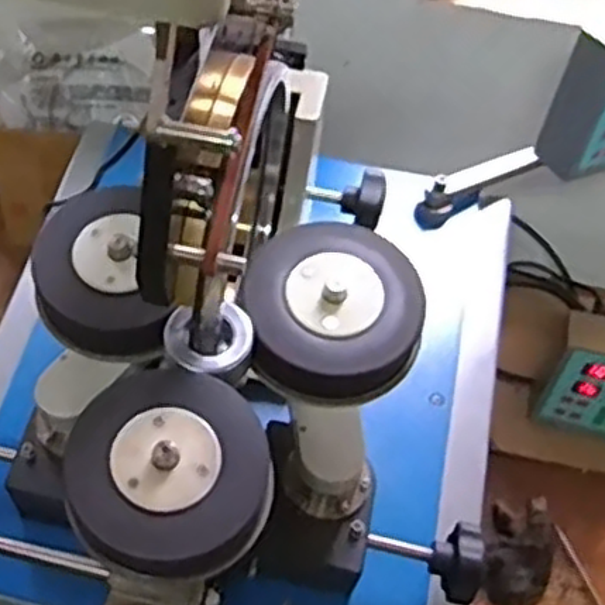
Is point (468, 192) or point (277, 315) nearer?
point (277, 315)

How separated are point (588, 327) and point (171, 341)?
0.590 metres

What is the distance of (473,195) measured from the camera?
973 mm

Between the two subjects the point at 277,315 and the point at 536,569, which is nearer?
the point at 277,315

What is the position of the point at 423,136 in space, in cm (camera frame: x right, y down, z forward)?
(14.0, -19.7, 106.1)

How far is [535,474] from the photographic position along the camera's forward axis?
3.536 feet

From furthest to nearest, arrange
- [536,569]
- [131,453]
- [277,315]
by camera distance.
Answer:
[536,569], [277,315], [131,453]

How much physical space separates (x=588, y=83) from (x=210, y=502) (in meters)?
0.601

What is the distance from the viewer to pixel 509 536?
37.99 inches

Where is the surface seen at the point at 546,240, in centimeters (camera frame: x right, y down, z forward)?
(32.7, -8.3, 122.5)

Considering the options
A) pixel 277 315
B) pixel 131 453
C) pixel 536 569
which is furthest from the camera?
pixel 536 569

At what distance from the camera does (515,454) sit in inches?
42.81

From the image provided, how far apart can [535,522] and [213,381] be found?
0.521 m

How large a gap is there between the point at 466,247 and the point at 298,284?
37.8 cm

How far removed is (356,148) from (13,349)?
1.679ft

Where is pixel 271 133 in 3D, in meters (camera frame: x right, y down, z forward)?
(-0.029, -0.143, 0.740)

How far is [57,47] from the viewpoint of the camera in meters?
1.047

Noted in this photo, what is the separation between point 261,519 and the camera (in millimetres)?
565

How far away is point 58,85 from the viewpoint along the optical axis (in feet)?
3.463

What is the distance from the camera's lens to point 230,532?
0.531 m

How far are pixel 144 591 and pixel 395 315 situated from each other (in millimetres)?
266

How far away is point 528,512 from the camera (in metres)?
0.967
